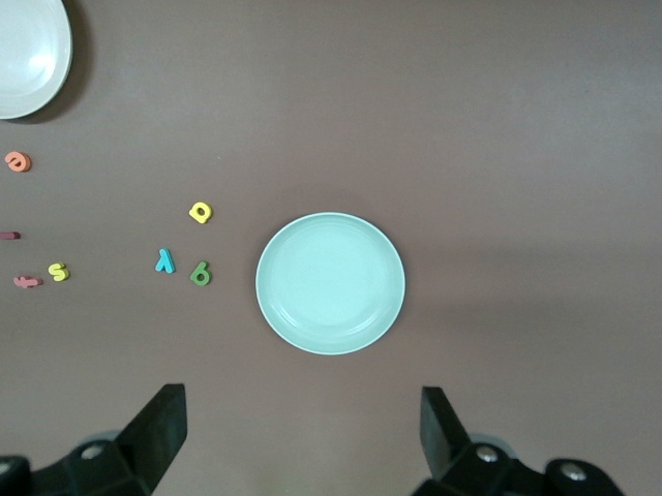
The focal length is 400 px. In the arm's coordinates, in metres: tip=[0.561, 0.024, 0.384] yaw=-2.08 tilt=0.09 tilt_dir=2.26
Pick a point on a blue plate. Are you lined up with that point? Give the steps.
Blue plate: at (329, 279)
Spot straight below the gripper: (331, 238)
Error right in the image ≈ -0.004 m
Error up in the image ≈ -0.057 m
Image right, in the arm's axes = (cos(yaw), sin(yaw)) = (cos(-2.08), sin(-2.08)) = (-0.487, -0.873)
Image up, in the arm's axes = (-sin(yaw), cos(yaw)) = (0.873, -0.487)
Move = error right × image right + error up × image up = -0.004 × (-0.487, -0.873) + (-0.057) × (0.873, -0.487) = (-0.048, 0.031) m
Goal = tip + move = (0.561, 0.024) + (-0.048, 0.031) = (0.513, 0.055) m
Distance to move = √((-0.048)² + 0.031²) = 0.057 m
Lined up (within 0.02 m)? 0.057 ≥ 0.02, so no
